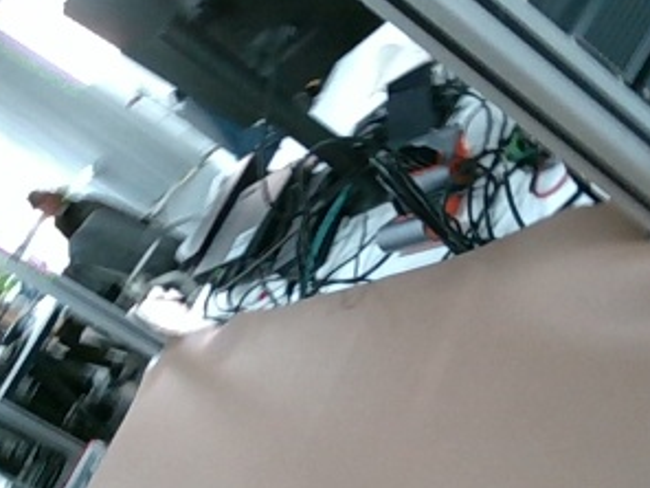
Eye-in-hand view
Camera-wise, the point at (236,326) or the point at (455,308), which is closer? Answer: the point at (455,308)
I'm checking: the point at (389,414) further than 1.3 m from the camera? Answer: no
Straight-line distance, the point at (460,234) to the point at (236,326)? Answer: 0.524 m
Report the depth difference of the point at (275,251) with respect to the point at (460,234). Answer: 0.408 m
